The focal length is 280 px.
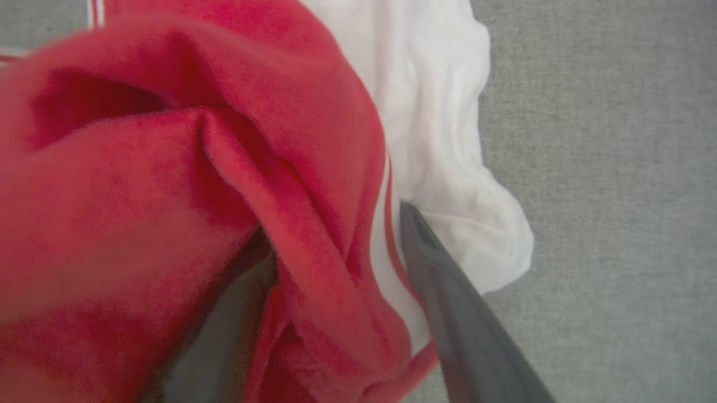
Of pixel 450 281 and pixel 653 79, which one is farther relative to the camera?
pixel 653 79

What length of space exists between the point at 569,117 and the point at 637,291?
72mm

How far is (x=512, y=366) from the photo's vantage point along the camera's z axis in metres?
0.05

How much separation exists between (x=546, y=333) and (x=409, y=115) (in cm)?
9.8

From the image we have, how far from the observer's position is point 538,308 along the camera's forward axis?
0.10 meters

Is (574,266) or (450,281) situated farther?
(574,266)

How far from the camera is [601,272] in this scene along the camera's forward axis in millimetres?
101

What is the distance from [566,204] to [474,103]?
0.168 ft

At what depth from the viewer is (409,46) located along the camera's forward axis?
98 millimetres

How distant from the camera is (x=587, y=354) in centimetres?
10.3

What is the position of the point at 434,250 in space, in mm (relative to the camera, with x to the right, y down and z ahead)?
(22, 17, 80)

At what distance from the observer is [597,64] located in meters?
0.10

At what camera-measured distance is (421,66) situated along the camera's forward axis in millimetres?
99

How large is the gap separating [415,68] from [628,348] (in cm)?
13.7

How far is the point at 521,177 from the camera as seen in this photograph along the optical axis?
0.10 metres

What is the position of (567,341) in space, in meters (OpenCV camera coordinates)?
(0.081, 0.057, 0.103)
